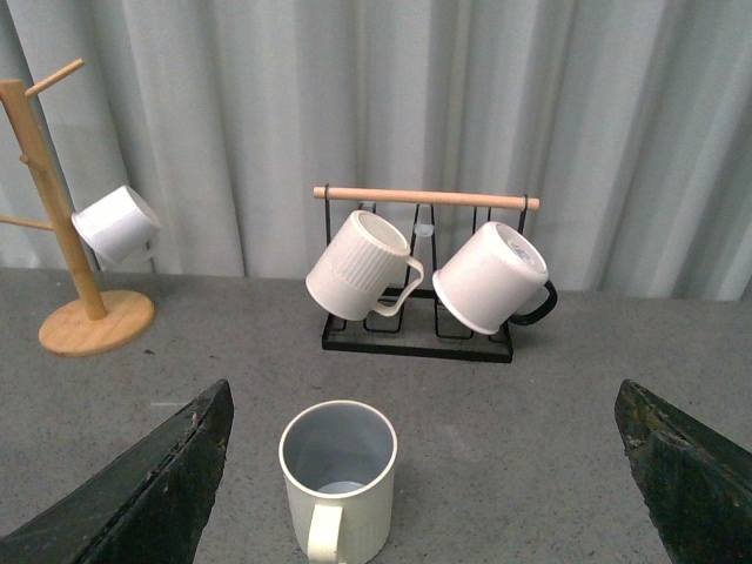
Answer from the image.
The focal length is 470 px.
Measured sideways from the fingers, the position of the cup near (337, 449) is forty millimetres left.
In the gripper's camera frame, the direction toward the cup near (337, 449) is down.
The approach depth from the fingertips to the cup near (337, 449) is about one hundred eighty-eight millimetres.
